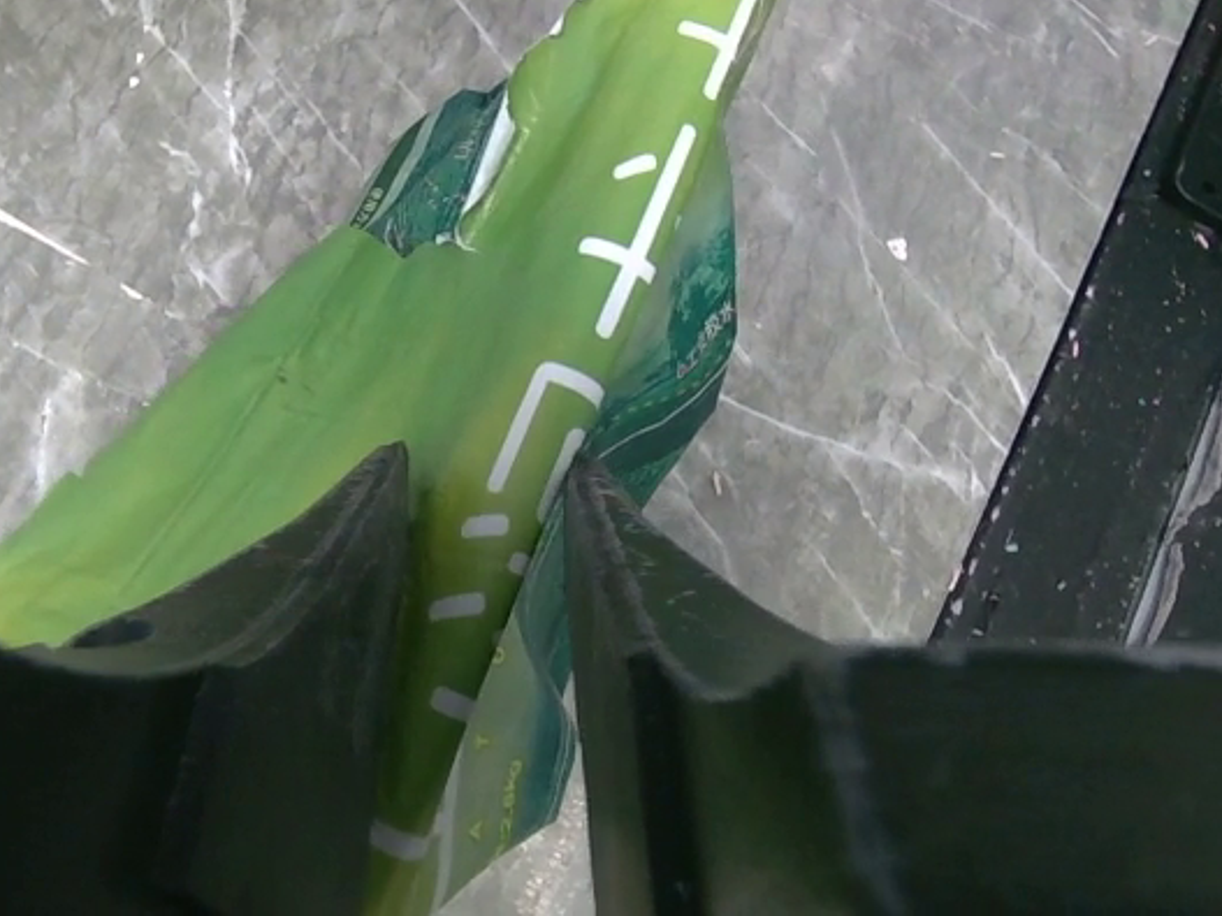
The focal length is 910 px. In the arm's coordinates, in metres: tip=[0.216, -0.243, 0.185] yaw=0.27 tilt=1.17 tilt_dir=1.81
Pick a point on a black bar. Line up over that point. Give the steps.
Black bar: at (1153, 383)
Spot straight below the gripper: (487, 473)
Offset right in the picture: about 0.272 m
Offset up in the picture: about 0.074 m
Picture right, in the arm's axes = (cos(yaw), sin(yaw)) = (cos(0.27), sin(0.27)) = (0.964, 0.267)
Picture up, in the arm's axes = (-sin(yaw), cos(yaw)) = (-0.267, 0.964)
Move = offset right * picture right + offset up * picture up = 0.272 * (0.964, 0.267) + 0.074 * (-0.267, 0.964) = (0.242, 0.144) m
Goal = tip + move = (0.216, -0.243) + (0.242, 0.144) = (0.458, -0.099) m
Length of the move = sqrt(0.242^2 + 0.144^2) = 0.282 m
Lined up before the move (within 0.02 m)? 0.282 >= 0.02, so no
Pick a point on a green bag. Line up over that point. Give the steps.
Green bag: at (550, 267)
Spot straight below the gripper: (487, 473)
Offset right in the picture: about 0.009 m
Offset up in the picture: about 0.033 m
Picture right, in the arm's axes = (cos(yaw), sin(yaw)) = (cos(0.27), sin(0.27)) = (0.964, 0.267)
Picture up, in the arm's axes = (-sin(yaw), cos(yaw)) = (-0.267, 0.964)
Move = offset right * picture right + offset up * picture up = 0.009 * (0.964, 0.267) + 0.033 * (-0.267, 0.964) = (0.000, 0.034) m
Goal = tip + move = (0.216, -0.243) + (0.000, 0.034) = (0.216, -0.209) m
Length of the move = sqrt(0.000^2 + 0.034^2) = 0.034 m
Lined up before the move (within 0.02 m)? 0.034 >= 0.02, so no
